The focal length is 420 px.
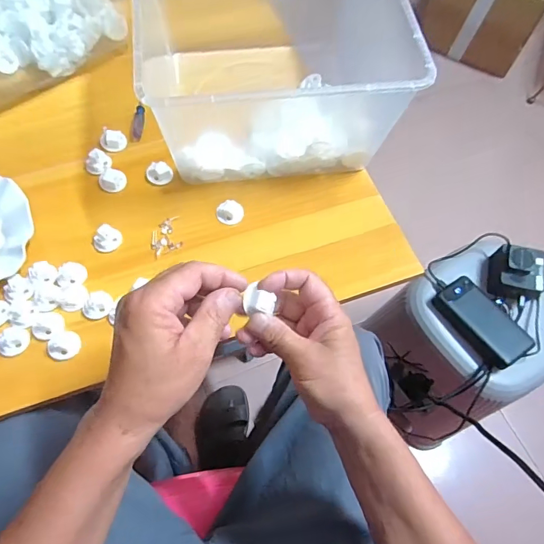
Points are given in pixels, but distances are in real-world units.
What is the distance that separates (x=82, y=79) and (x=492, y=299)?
72.1cm

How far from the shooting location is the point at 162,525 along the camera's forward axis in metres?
0.447

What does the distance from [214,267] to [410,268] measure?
0.296 metres

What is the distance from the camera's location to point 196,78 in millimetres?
648

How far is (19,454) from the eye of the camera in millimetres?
411

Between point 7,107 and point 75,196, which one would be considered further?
point 7,107

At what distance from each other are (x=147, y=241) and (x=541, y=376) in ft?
2.124

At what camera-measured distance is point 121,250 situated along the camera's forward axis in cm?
49.7

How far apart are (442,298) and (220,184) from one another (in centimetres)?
40.8

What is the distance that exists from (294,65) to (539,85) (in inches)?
45.46

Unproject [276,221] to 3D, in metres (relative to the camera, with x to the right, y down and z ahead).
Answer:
(0.004, -0.060, 0.541)

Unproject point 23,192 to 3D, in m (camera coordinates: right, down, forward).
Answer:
(-0.298, -0.092, 0.502)

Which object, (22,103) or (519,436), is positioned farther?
(519,436)

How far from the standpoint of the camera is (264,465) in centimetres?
47.2

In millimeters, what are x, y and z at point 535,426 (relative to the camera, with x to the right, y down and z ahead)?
(585, 348, 912)

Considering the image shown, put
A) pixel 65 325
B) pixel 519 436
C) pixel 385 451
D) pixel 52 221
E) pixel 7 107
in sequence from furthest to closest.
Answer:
pixel 519 436
pixel 7 107
pixel 52 221
pixel 65 325
pixel 385 451

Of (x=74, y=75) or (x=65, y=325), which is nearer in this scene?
(x=65, y=325)

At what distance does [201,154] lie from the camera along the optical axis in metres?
0.525

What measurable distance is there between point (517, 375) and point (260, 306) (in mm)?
534

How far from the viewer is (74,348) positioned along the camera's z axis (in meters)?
0.431

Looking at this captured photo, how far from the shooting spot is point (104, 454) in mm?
246

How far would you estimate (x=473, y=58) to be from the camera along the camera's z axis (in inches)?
56.64

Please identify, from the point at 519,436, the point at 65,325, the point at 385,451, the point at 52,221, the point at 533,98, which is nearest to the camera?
the point at 385,451
